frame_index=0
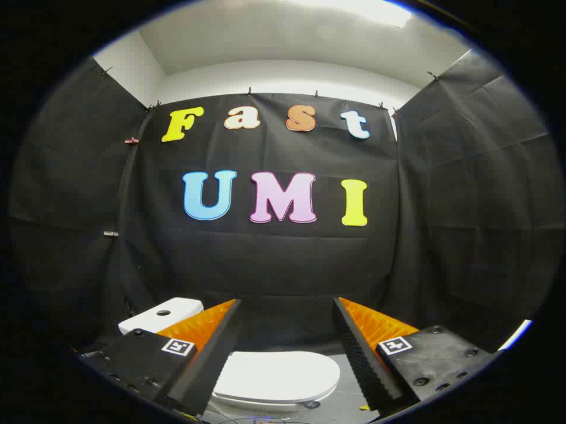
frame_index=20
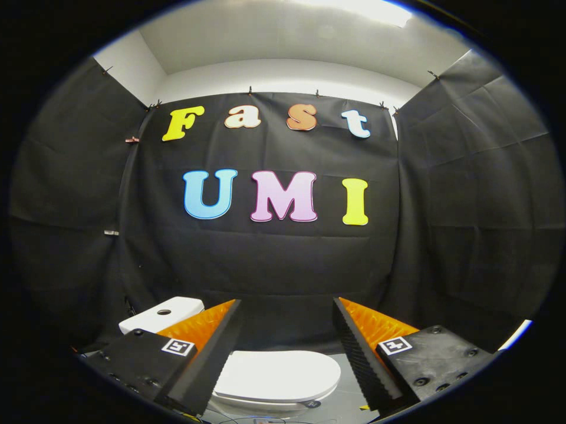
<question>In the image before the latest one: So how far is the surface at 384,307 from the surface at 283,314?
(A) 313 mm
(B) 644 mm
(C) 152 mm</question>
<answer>(B) 644 mm</answer>
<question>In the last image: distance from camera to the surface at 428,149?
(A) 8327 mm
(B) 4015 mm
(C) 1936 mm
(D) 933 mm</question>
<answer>(D) 933 mm</answer>
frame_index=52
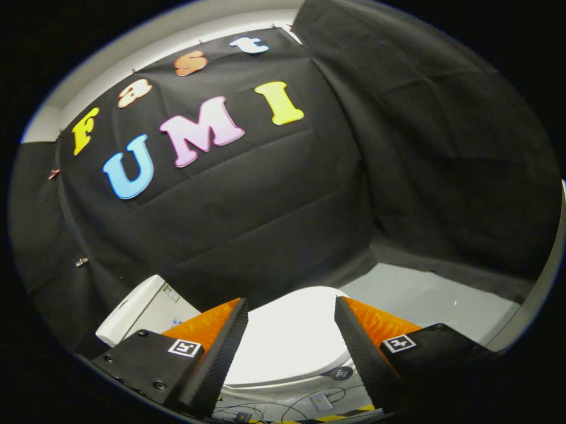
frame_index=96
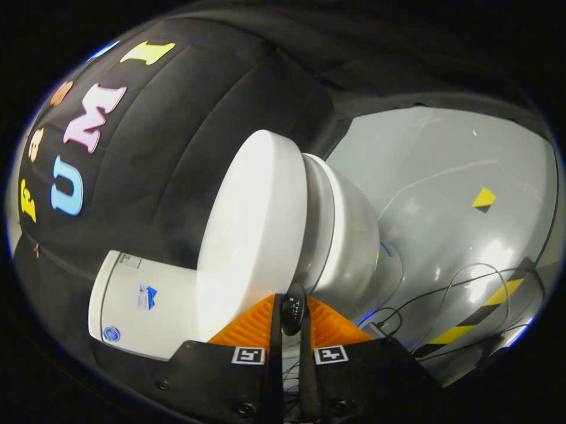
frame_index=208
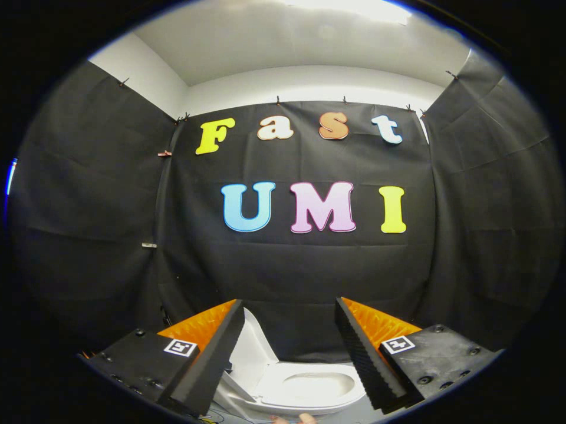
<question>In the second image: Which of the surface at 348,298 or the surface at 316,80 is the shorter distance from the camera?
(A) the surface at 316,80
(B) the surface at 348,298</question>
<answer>(B) the surface at 348,298</answer>
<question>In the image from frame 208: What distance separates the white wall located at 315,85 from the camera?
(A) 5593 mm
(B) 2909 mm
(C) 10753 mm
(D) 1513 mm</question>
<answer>(D) 1513 mm</answer>
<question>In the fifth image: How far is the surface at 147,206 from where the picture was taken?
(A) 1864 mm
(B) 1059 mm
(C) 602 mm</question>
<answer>(B) 1059 mm</answer>
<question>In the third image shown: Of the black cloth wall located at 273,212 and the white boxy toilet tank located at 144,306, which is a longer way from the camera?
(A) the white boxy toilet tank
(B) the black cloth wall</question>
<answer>(B) the black cloth wall</answer>
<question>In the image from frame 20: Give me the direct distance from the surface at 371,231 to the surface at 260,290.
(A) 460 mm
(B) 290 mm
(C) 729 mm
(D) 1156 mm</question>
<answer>(C) 729 mm</answer>
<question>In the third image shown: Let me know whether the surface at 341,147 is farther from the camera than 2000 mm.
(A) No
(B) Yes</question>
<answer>(A) No</answer>
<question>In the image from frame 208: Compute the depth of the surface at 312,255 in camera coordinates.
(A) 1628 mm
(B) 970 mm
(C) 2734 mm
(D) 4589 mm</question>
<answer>(B) 970 mm</answer>
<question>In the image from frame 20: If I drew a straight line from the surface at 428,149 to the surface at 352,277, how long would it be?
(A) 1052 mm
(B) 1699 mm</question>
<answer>(A) 1052 mm</answer>
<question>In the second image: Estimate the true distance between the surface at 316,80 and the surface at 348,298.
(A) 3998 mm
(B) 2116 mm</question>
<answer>(B) 2116 mm</answer>
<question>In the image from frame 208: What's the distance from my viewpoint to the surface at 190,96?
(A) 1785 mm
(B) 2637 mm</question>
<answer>(A) 1785 mm</answer>
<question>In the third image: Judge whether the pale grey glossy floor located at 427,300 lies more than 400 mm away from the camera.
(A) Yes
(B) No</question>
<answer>(A) Yes</answer>
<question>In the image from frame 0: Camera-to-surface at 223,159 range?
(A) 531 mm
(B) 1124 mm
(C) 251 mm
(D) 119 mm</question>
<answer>(B) 1124 mm</answer>
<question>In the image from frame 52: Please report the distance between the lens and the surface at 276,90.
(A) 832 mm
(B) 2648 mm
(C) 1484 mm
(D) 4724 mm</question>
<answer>(A) 832 mm</answer>
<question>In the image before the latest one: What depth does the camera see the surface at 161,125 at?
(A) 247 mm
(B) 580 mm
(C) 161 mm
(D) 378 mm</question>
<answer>(B) 580 mm</answer>
